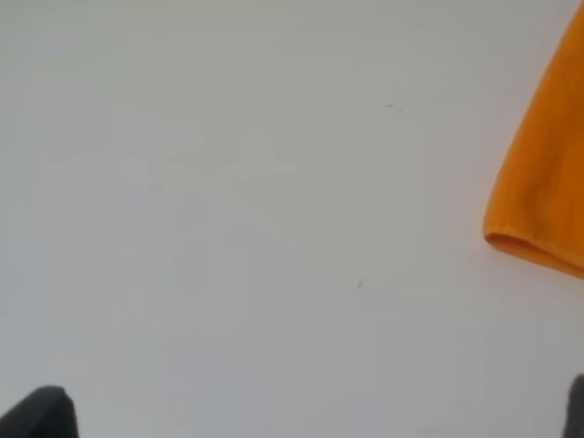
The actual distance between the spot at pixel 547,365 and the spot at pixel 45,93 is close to 40.1 cm.
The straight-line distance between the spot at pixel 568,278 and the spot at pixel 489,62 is 20.1 cm.
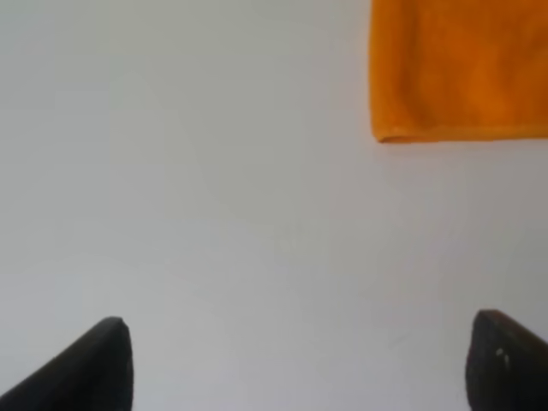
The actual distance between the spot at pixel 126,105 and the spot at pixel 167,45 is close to 5.4 cm.
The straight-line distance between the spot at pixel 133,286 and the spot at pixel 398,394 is 18.2 cm.
